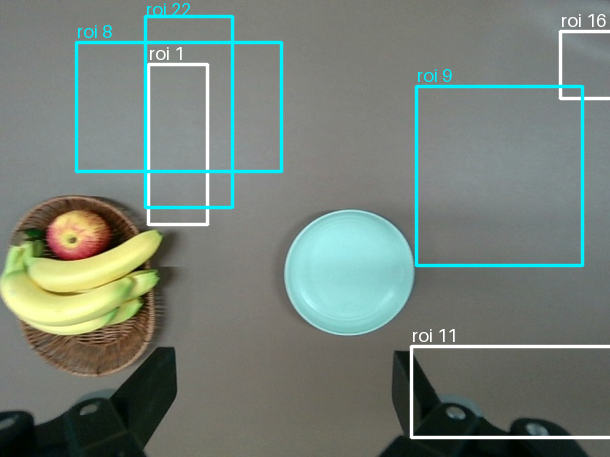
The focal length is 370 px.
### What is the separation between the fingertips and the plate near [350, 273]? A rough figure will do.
0.43 metres

